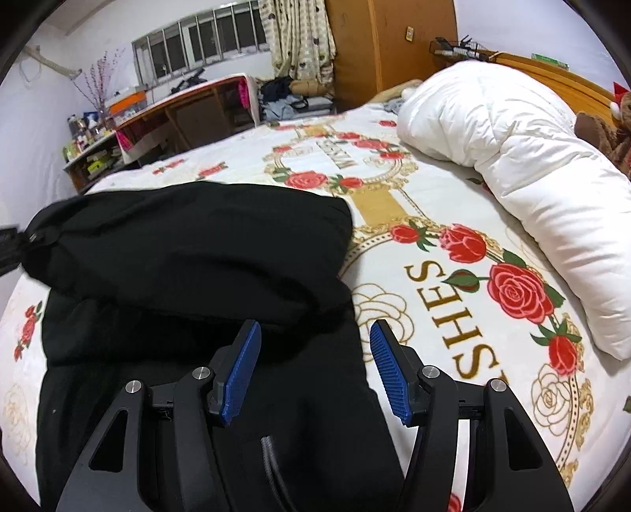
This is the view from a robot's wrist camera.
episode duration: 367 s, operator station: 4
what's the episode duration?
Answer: The episode duration is 367 s.
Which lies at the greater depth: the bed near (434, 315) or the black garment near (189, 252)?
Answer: The bed
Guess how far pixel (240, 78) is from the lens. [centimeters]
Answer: 86.8 cm
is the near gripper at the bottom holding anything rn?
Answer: Nothing clearly gripped, its jaws are open.
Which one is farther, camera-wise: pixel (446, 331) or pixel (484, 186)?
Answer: Pixel (484, 186)
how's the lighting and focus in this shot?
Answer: It's bright and mostly sharp, though the black cloth loses some detail in its dark areas.
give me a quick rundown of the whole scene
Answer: A black garment lies on a bed with a white, rose-patterned cover, and a puffy white comforter is bunched up on the right. Black gripper fingers with blue pads reach in from the bottom. Behind the bed there's a cluttered desk, a barred window with a patterned curtain, and a wooden cabinet.
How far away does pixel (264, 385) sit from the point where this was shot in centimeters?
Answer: 19.0 cm
